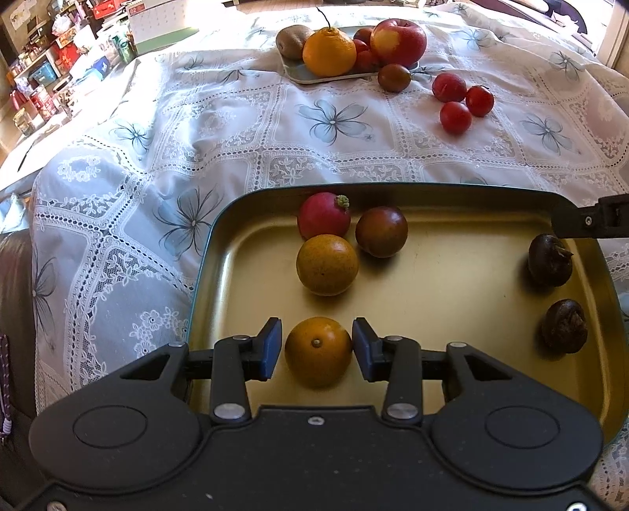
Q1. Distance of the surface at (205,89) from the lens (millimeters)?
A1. 346 mm

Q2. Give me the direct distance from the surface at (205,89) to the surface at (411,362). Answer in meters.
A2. 0.421 m

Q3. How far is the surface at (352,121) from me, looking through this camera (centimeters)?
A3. 27.7 cm

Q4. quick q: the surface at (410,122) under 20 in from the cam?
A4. yes

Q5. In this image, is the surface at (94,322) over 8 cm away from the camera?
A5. yes

